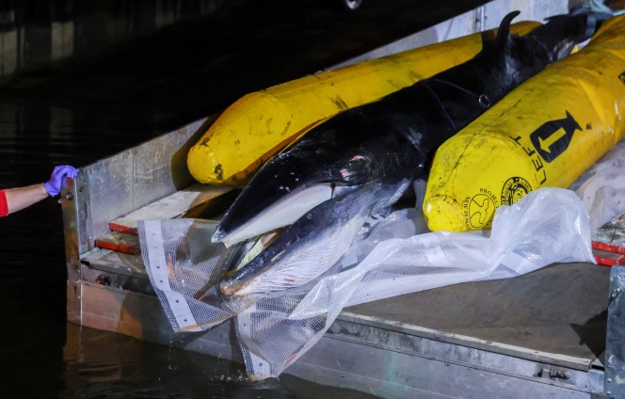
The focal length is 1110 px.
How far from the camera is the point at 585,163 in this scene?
18.5 ft

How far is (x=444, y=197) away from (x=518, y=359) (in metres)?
1.01

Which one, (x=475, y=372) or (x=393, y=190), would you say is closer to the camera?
(x=475, y=372)

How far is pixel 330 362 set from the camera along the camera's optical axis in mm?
4479

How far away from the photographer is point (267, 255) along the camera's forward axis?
14.7 ft

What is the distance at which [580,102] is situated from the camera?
571 cm

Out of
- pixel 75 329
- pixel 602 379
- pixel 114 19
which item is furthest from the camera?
pixel 114 19

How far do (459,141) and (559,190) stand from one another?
542 mm

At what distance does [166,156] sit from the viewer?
557 centimetres

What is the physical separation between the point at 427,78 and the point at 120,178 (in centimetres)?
187

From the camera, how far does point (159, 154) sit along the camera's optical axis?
5.50 m

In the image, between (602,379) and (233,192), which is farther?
(233,192)

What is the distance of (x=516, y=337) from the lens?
4.22 m

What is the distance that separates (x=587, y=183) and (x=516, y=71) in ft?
3.28

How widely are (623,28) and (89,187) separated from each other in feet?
12.5

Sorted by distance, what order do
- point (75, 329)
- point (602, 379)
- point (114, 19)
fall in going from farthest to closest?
point (114, 19)
point (75, 329)
point (602, 379)

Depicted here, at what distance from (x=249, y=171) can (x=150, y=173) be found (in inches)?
19.5

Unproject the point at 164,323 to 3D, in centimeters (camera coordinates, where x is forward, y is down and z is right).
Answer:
(480, 54, -65)

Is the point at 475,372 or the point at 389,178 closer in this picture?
the point at 475,372

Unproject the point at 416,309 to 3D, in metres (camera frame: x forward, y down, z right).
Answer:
(4.46, 0.44, 0.42)

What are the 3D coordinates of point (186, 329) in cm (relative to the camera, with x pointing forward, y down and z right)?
(452, 54, -52)

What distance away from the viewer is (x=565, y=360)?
406 centimetres

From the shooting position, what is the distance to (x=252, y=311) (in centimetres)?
451
